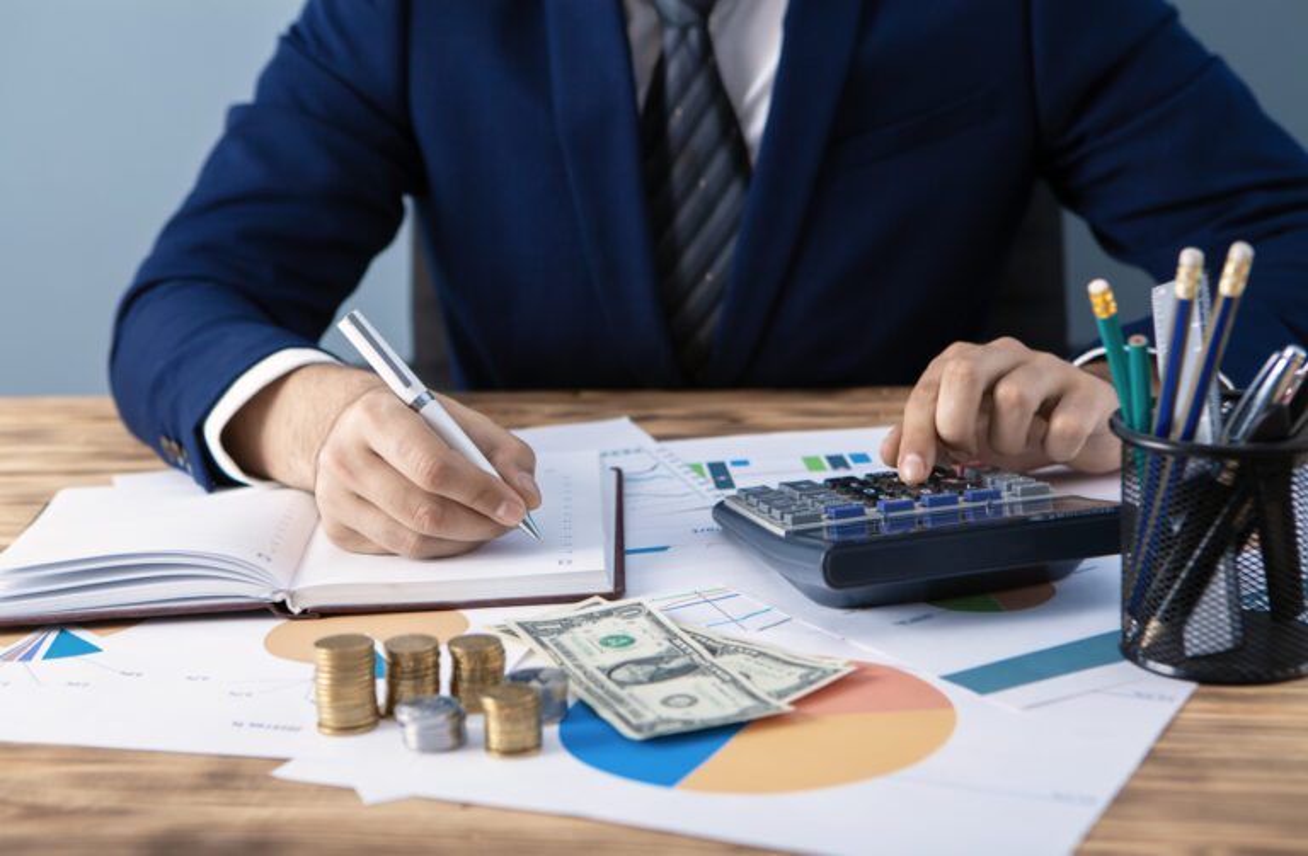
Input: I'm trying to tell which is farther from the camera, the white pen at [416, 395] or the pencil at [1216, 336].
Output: white pen
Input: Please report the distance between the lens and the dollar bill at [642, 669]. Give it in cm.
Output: 80.9
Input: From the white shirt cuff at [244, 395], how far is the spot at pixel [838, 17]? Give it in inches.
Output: 21.5
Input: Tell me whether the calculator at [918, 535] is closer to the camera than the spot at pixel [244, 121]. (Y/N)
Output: Y
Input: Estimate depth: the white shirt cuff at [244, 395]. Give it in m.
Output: 1.113
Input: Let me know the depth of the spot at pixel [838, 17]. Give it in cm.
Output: 138.9
